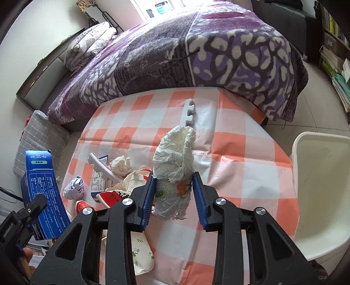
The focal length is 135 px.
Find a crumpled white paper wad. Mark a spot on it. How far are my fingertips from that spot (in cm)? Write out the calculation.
Where the fingertips would meet: at (176, 180), depth ≈ 12.9 cm
Crumpled white paper wad: at (175, 164), depth ≈ 10.7 cm
Forward = object depth − fingertip depth = 10.7 − 12.9 = -2.2 cm
Right of the fingertips ≈ -0.1 cm
Down from the fingertips ≈ -1.9 cm
Distance = √(forward² + right² + down²) = √((-2.2)² + (-0.1)² + (-1.9)²) = 2.9 cm
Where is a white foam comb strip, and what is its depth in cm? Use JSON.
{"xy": [189, 112], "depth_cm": 25.8}
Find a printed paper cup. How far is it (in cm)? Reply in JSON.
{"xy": [140, 254], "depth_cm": 14.5}
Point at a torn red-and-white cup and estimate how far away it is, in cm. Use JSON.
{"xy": [113, 194], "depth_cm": 16.6}
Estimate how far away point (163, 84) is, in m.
0.353
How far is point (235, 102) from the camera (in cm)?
30.9
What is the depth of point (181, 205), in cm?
11.0
